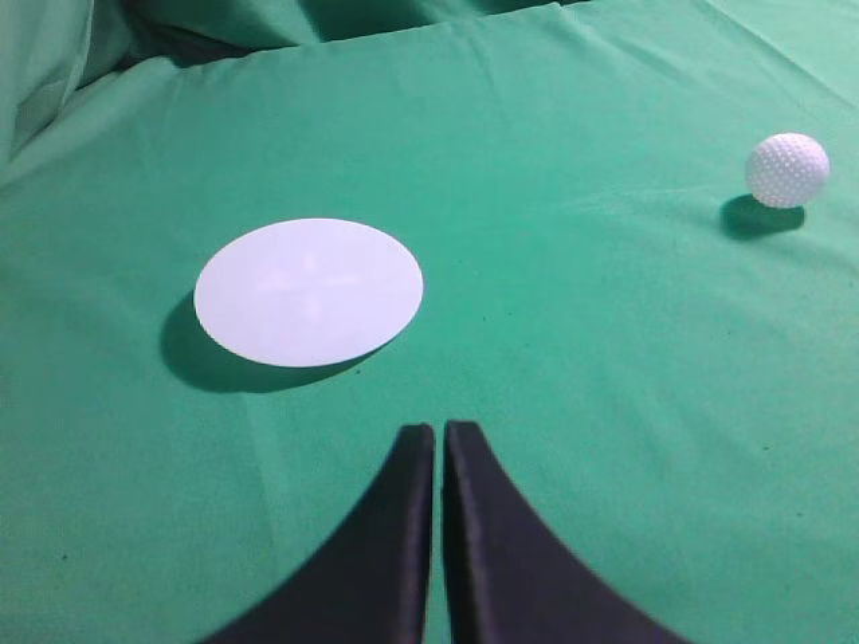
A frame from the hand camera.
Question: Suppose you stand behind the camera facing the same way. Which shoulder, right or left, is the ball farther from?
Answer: left

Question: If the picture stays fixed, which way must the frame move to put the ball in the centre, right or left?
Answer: right

